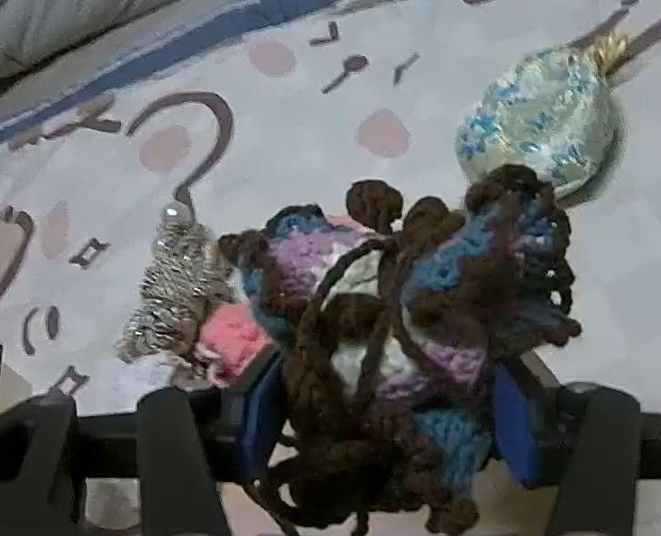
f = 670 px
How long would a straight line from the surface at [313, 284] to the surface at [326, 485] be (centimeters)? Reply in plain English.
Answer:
The actual distance between the surface at [313, 284] and the surface at [326, 485] is close to 3.9 centimeters.
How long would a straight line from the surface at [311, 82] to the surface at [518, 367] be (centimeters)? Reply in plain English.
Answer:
The actual distance between the surface at [311, 82] and the surface at [518, 367] is close to 37.2 centimeters.
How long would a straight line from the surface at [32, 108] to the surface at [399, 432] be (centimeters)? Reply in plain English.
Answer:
The actual distance between the surface at [32, 108] and the surface at [399, 432] is close to 61.6 centimeters.
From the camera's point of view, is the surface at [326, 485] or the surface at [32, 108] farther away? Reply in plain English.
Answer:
Comparing the surface at [32, 108] with the surface at [326, 485], the object at greater depth is the surface at [32, 108].
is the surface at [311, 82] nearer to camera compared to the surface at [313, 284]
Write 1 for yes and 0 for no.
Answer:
0
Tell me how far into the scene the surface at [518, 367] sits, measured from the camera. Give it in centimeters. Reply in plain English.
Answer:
The camera sees the surface at [518, 367] at a depth of 11.7 centimeters.
